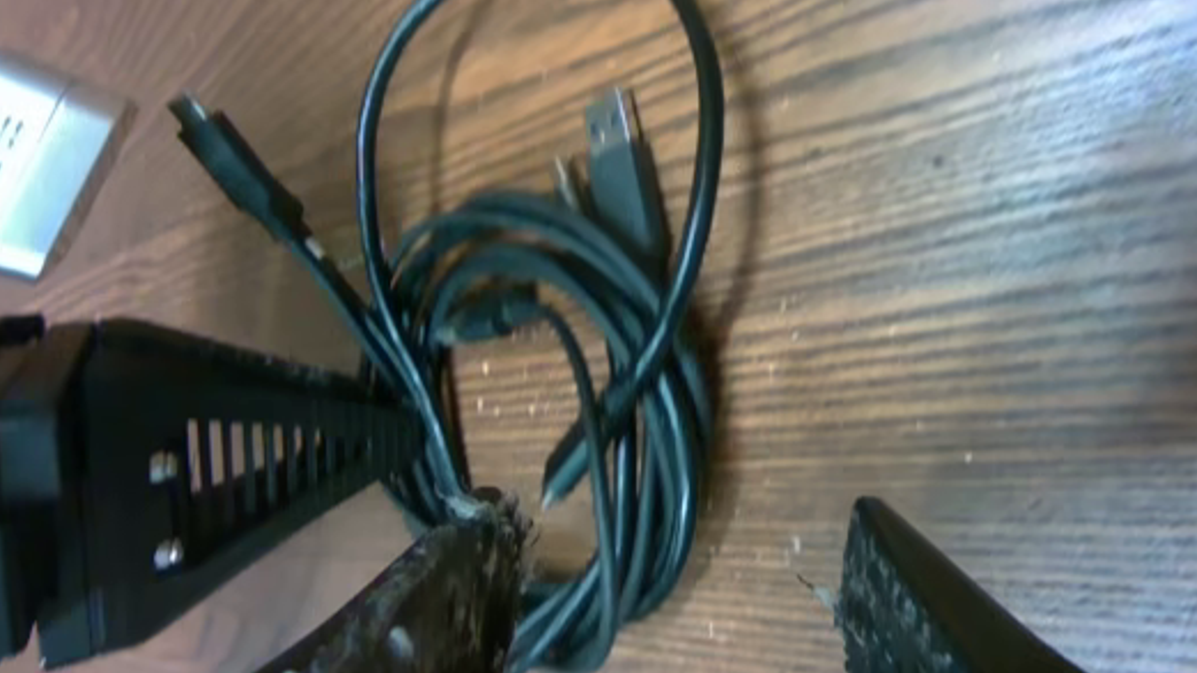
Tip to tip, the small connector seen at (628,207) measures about 4 centimeters.
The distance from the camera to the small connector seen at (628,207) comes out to 17 centimeters.
